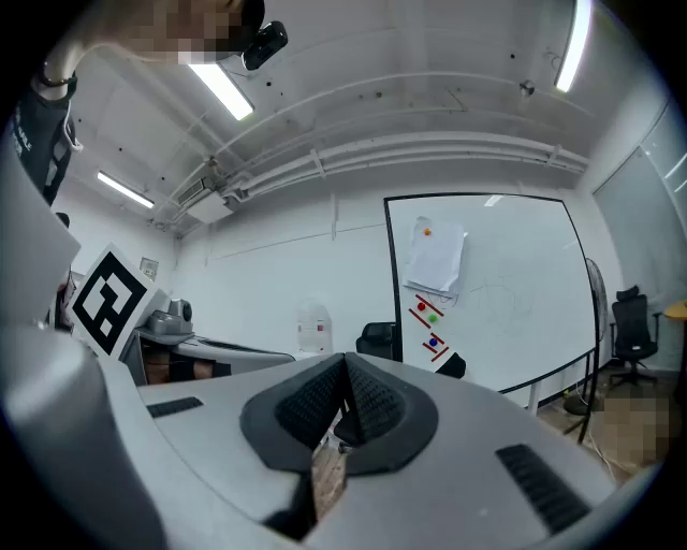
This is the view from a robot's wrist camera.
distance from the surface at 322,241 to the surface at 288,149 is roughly 4 feet
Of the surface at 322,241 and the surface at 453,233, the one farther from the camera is the surface at 322,241.
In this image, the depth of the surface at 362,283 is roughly 5 feet.
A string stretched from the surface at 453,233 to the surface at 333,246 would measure 4 feet.
